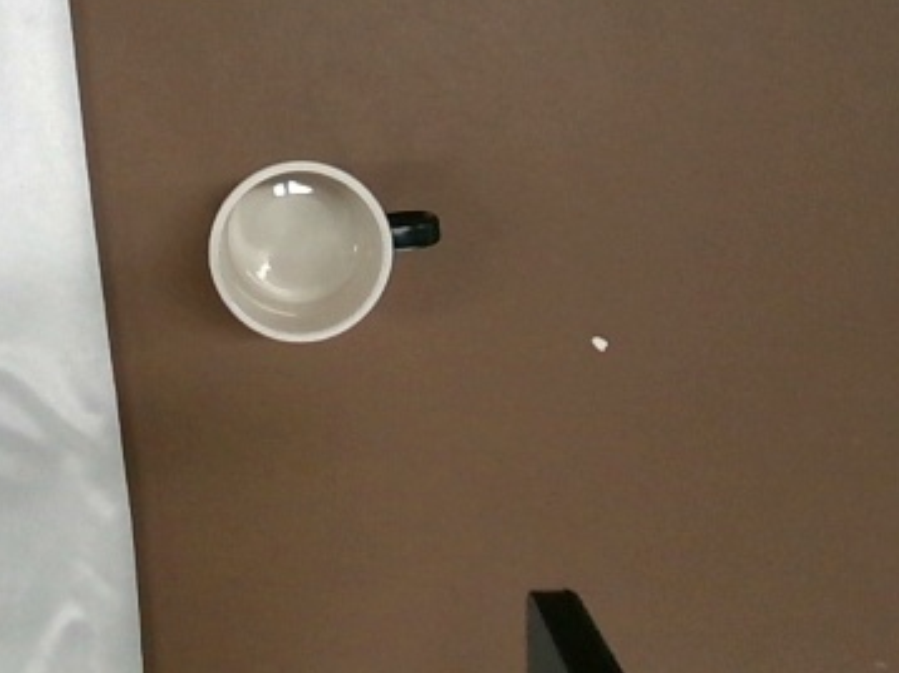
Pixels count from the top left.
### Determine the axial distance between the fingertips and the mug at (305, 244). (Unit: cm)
Estimated 42.7 cm.

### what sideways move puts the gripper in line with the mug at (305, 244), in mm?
About 13 mm right, I think.

